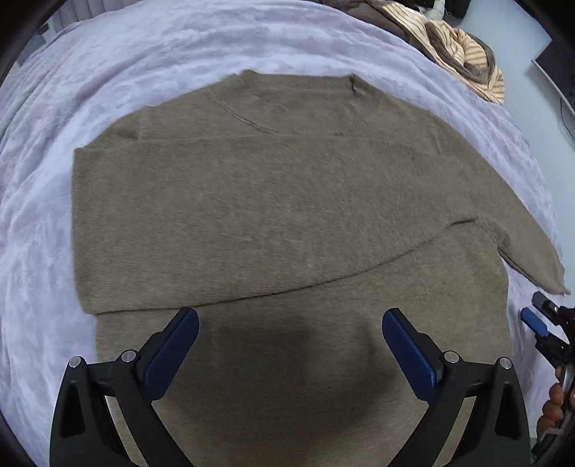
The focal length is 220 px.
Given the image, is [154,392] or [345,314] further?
[345,314]

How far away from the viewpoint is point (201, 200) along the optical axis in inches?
5.73

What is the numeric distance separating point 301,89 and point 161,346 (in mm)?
232

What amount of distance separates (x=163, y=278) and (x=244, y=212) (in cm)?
7.1

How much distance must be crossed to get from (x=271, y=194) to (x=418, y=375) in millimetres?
139

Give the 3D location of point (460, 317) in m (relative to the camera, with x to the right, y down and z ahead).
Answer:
(0.151, 0.065, 0.144)

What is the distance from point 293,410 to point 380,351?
7.1cm

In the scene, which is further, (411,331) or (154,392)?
(411,331)

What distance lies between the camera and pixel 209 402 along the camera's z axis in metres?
0.109

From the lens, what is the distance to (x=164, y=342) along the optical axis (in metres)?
0.074

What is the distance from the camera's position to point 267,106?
6.80 inches

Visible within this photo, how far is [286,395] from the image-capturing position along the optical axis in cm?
11.6

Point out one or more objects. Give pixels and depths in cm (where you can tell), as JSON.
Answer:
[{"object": "lavender bed cover", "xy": [42, 216]}, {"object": "olive-brown knitted sweater", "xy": [280, 201], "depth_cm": 15.4}]

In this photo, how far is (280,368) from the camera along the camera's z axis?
0.122 metres

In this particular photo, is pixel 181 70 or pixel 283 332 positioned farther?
pixel 181 70

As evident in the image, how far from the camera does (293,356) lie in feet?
0.411

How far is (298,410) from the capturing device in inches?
4.45

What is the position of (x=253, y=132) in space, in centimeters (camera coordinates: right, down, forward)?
(-2.9, -9.2, 16.5)
